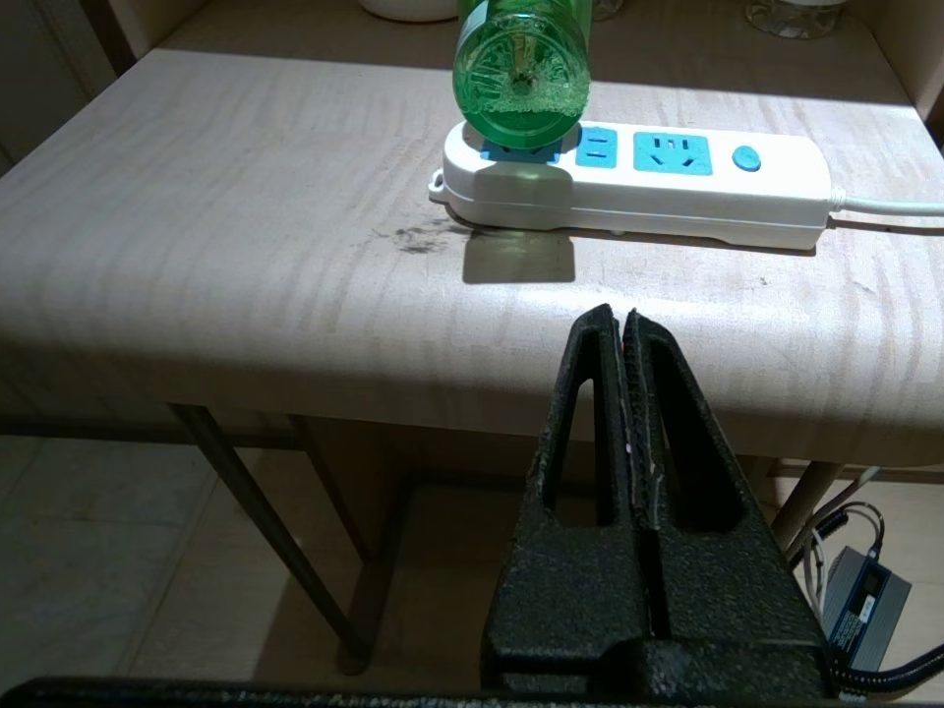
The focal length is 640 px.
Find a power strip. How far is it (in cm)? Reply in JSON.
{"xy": [680, 193], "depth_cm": 27.0}
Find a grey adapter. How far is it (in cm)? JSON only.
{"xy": [862, 594], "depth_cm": 100.3}
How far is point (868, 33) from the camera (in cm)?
44.7
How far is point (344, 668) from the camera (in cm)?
98.3
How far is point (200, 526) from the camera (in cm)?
112.3
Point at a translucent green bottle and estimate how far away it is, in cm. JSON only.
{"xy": [521, 65], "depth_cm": 19.4}
